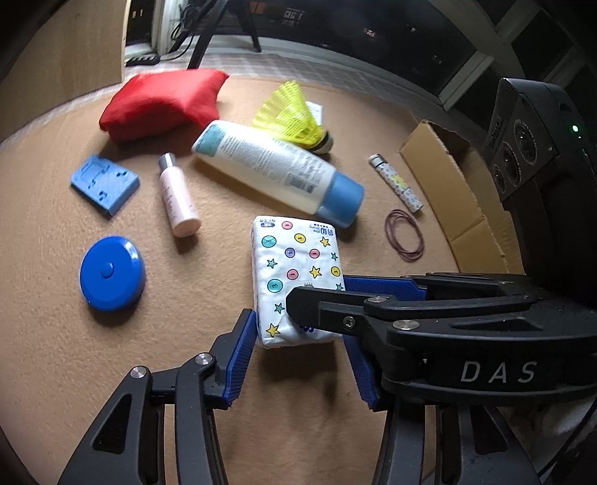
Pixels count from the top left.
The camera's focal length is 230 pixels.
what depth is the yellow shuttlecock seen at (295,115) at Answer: 16.7 cm
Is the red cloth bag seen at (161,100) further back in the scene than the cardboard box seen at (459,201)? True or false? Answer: False
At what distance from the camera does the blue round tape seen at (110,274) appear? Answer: 10.4 cm
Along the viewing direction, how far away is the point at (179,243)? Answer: 14.0 cm
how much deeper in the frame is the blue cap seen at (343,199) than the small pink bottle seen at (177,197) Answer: 3.6 cm
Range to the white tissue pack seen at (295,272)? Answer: 12.4 cm
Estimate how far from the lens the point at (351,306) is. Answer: 8.7 cm
